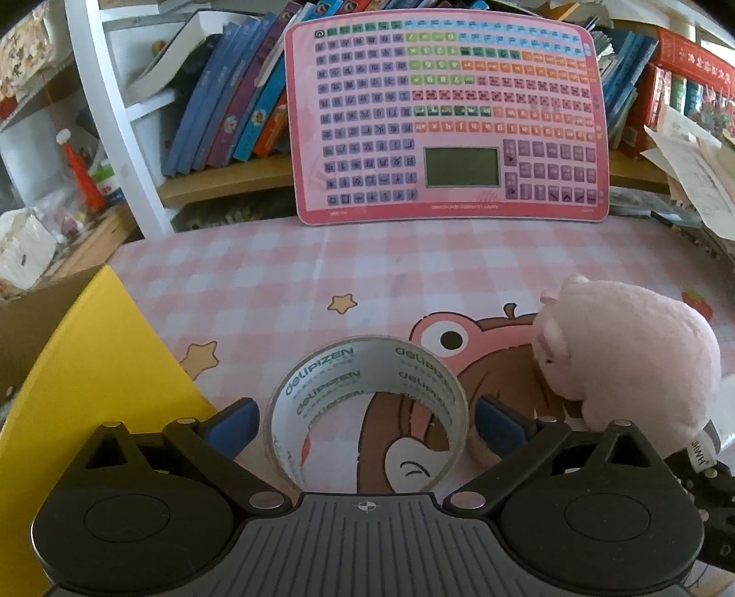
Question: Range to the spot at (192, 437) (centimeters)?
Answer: 8.3

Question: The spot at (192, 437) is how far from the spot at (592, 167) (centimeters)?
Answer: 36.9

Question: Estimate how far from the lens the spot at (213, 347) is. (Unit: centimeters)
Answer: 22.4

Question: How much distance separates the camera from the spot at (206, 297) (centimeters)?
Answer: 26.4

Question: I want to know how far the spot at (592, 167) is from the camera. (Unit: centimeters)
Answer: 26.1

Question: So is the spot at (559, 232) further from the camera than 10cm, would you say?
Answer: Yep

